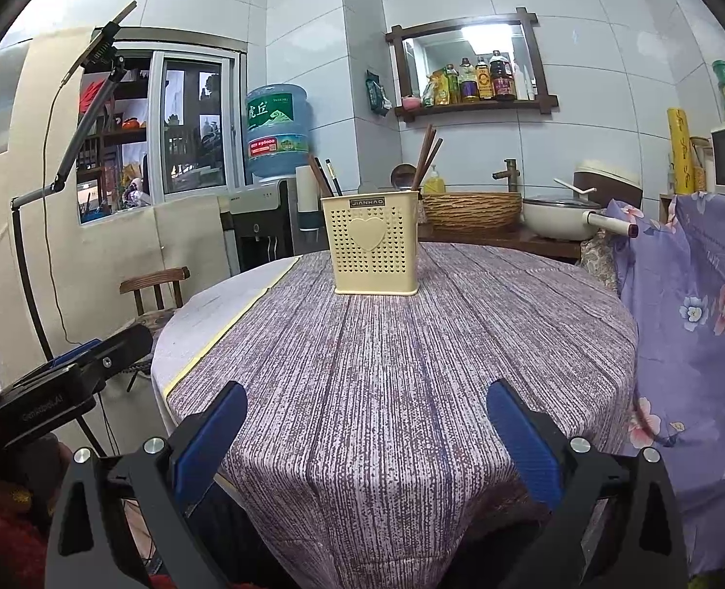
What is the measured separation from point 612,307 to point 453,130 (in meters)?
1.185

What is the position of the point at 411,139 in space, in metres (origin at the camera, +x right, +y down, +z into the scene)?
(0.241, -0.769, 1.322)

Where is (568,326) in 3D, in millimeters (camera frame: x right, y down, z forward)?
(244, 38, 291)

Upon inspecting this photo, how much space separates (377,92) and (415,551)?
1.371 meters

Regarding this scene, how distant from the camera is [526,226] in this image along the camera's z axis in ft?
3.415

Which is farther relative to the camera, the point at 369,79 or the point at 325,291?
the point at 369,79

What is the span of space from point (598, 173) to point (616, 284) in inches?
17.05

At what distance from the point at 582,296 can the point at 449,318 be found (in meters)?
0.231

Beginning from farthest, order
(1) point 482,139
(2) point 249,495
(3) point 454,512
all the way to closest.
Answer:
(1) point 482,139 → (2) point 249,495 → (3) point 454,512

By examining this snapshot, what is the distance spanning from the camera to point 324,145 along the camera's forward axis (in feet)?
3.719

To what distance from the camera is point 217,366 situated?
0.290 metres

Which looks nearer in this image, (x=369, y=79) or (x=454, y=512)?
(x=454, y=512)

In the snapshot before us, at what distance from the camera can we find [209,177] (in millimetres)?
1115

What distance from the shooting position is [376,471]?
0.516 ft

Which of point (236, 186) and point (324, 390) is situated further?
point (236, 186)

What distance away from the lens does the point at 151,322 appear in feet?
2.352

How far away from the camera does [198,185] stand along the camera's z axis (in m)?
1.073

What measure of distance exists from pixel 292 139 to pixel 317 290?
2.623ft

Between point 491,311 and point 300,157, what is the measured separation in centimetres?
99.7

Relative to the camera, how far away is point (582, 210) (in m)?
0.667

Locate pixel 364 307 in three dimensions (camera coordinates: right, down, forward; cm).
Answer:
(0.3, 1.8, 41.5)

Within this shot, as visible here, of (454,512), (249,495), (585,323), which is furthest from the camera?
(585,323)

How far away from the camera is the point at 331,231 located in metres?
0.450
